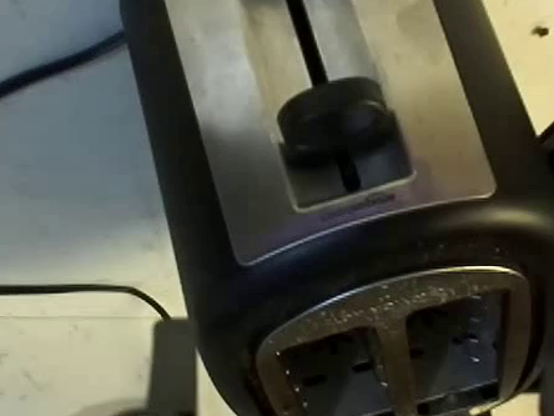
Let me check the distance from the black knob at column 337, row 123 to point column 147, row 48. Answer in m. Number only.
0.10
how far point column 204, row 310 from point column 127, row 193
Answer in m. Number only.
0.26
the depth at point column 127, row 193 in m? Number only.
0.57
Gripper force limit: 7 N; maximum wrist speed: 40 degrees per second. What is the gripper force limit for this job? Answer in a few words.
7 N
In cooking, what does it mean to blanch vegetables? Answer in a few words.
Boil briefly, then cool quickly
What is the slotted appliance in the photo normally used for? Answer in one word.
Toasting
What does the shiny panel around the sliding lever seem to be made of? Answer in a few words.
Brushed metal, probably steel
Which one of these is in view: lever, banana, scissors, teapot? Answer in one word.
Lever
